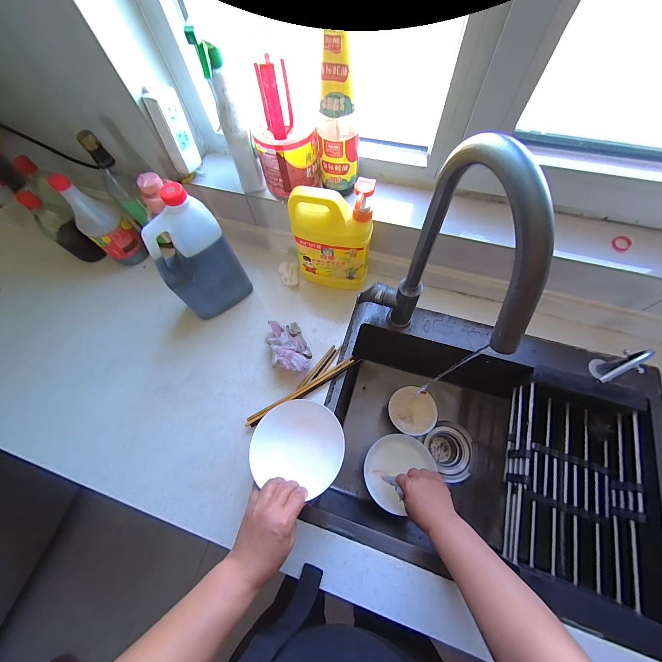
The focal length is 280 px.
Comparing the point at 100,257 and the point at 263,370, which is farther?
the point at 100,257

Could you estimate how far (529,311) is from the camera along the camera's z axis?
0.224m

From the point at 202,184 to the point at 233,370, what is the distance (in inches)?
15.91

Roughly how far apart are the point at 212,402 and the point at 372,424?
398 mm

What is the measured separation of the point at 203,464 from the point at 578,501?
702 millimetres

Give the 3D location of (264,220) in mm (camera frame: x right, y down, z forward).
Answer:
(-152, -250, 635)

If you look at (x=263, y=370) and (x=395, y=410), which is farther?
(x=395, y=410)

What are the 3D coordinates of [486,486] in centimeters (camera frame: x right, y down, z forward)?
(42.2, 42.1, 75.7)

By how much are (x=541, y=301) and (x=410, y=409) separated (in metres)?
0.359

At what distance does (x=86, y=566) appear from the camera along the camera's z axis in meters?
1.177

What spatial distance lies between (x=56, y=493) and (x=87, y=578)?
16.23 inches

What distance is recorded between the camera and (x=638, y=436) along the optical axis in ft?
1.672

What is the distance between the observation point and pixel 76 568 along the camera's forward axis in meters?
1.163

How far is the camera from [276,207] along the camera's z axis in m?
0.598

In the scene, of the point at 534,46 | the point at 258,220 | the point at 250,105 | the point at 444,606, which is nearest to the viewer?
the point at 534,46

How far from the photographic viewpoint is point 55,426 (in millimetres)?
558

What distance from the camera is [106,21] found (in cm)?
40.5

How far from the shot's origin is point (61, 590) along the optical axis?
1127mm

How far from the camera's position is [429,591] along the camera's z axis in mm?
421

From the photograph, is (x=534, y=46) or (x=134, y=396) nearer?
(x=534, y=46)

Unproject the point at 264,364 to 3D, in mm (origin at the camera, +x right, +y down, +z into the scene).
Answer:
(-137, 69, 574)

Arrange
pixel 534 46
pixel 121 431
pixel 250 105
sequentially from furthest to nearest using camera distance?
pixel 121 431, pixel 250 105, pixel 534 46

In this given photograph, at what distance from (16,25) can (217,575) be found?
2.840 ft
